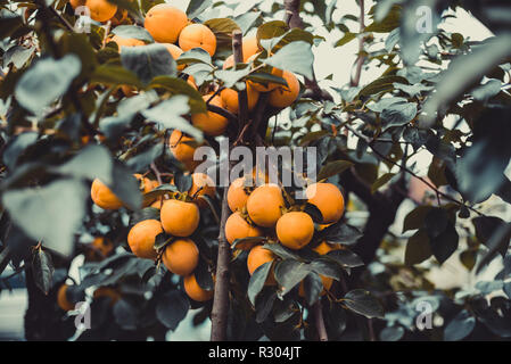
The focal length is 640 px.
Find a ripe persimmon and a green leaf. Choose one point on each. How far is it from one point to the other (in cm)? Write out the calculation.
Ripe persimmon: at (165, 23), depth ≈ 108.3 cm
Green leaf: at (46, 82), depth ≈ 71.2 cm
Offset in the image plane ≈ 17.8 cm
Depth offset = 108.3 - 71.2 = 37.1 cm
Total distance = √(offset in the image plane² + depth offset²) = √(17.8² + 37.1²) = 41.1 cm
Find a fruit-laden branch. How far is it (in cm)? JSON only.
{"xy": [222, 240], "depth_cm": 108.6}
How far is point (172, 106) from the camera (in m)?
0.764
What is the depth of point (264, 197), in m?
1.028
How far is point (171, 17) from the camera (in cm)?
108.3
